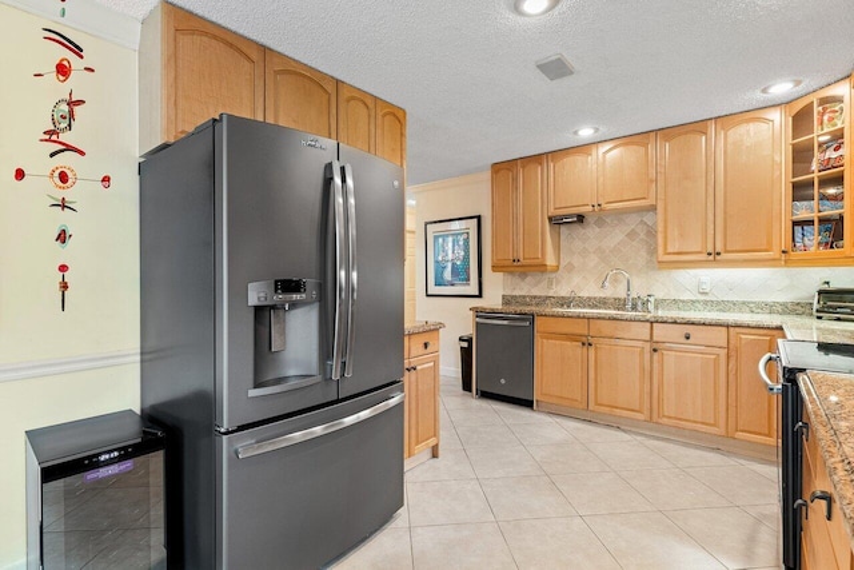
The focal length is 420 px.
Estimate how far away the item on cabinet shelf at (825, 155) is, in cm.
259.0
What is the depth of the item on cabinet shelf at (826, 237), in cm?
265.2
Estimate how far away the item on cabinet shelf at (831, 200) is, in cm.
263.1
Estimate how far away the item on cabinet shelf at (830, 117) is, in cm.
257.6
